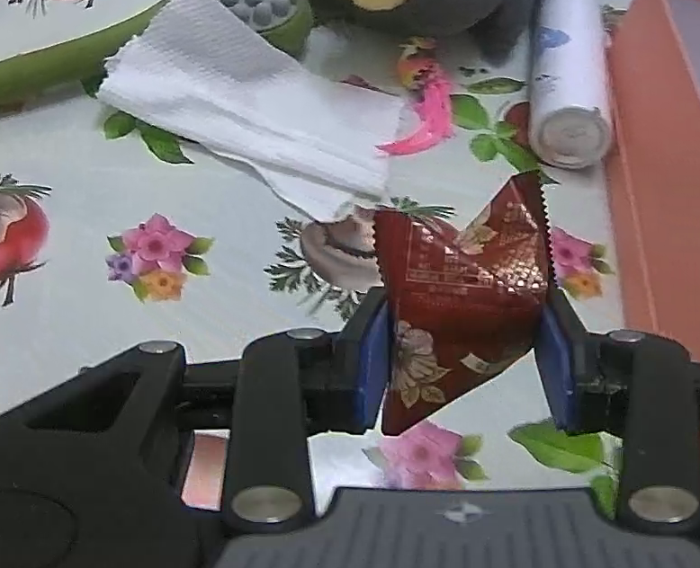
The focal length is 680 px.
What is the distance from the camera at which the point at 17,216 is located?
1.196ft

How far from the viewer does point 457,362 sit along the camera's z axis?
0.142 m

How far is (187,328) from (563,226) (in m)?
0.254

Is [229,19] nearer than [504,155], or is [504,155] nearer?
[229,19]

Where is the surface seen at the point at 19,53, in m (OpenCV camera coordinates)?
(-0.250, -0.154, 0.435)

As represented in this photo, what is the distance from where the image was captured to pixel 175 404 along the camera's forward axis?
0.094 m

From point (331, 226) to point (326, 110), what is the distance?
98mm

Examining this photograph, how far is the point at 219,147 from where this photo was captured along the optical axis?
416 mm

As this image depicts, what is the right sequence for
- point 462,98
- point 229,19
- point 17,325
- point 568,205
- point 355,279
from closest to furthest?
point 17,325
point 355,279
point 229,19
point 568,205
point 462,98

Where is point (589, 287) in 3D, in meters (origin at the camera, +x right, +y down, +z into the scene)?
(0.151, 0.005, 0.412)

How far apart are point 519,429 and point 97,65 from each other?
350mm

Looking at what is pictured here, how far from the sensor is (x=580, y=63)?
46.0cm

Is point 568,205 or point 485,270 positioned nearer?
point 485,270

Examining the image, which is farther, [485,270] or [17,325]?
[17,325]

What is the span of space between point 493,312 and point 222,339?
238mm

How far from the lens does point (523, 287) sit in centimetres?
13.9

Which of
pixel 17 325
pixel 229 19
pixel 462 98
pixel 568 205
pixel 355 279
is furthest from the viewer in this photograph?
pixel 462 98

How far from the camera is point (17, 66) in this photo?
39.4 cm

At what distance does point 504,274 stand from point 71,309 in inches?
10.67

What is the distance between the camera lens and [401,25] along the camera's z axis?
46.2 centimetres

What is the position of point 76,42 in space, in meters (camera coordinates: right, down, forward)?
(-0.193, -0.153, 0.413)

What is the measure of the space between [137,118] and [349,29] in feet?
0.635

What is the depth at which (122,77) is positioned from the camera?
16.03 inches
